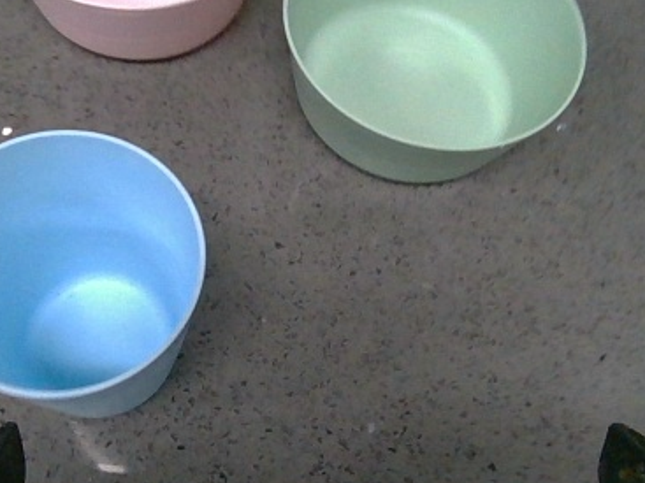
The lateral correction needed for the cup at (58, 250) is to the left.
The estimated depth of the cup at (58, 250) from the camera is 23 cm.
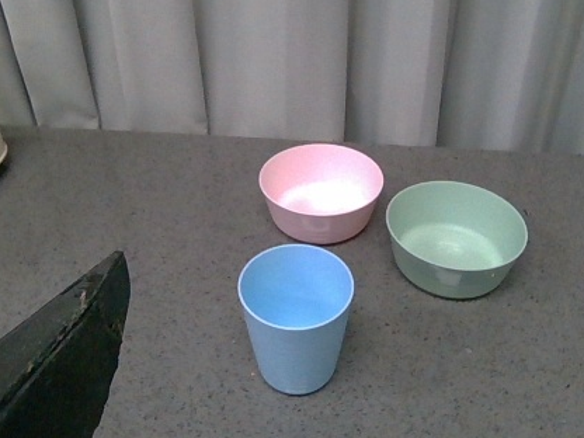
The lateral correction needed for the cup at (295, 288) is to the left.
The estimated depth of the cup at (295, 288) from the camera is 41 cm.
